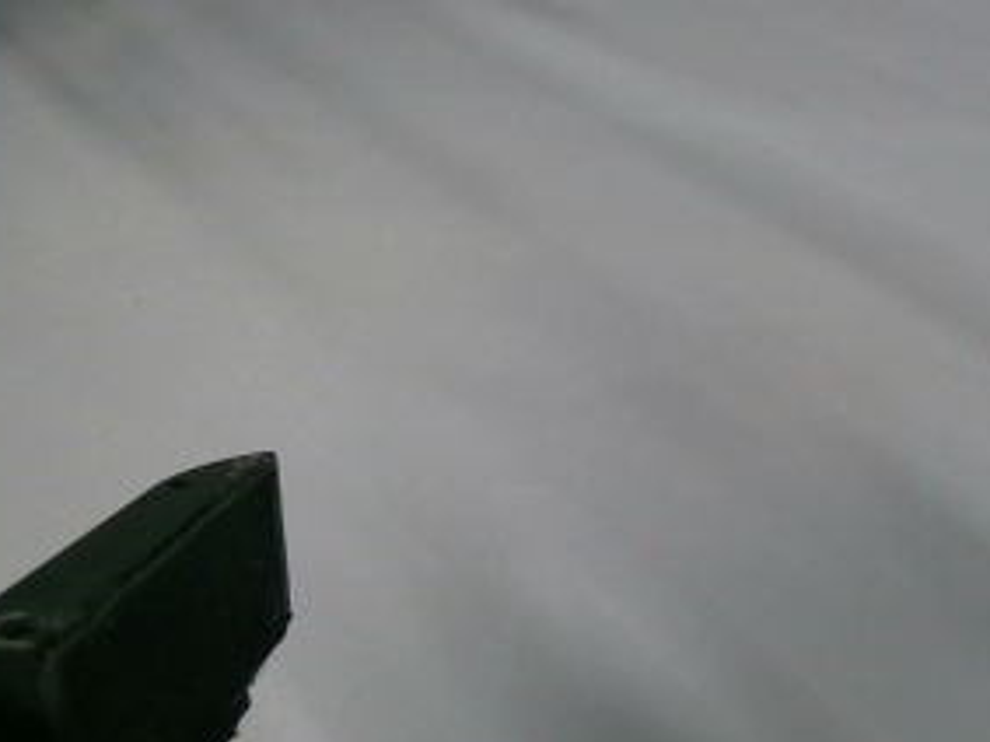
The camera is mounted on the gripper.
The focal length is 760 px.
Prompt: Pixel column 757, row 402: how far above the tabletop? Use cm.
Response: Its height is 0cm.

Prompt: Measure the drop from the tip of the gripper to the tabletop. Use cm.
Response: The drop is 4cm.

